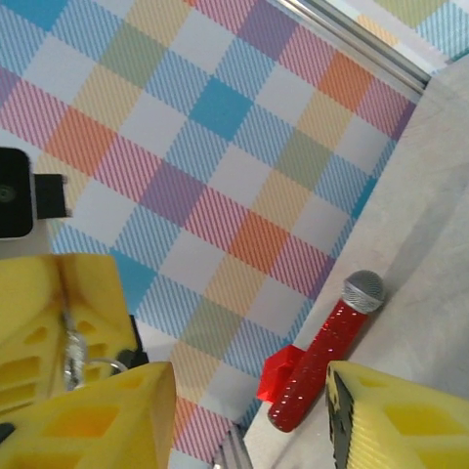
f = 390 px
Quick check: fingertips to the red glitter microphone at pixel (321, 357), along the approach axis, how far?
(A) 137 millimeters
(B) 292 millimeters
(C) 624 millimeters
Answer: (B)
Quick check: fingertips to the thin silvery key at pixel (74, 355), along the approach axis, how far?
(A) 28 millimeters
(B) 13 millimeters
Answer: (B)
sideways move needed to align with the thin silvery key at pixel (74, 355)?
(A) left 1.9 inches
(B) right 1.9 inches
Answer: (A)
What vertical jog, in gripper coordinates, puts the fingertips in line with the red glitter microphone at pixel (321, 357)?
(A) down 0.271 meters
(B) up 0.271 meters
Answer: (A)
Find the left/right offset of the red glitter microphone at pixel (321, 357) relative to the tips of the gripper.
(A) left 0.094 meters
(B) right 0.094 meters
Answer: (B)
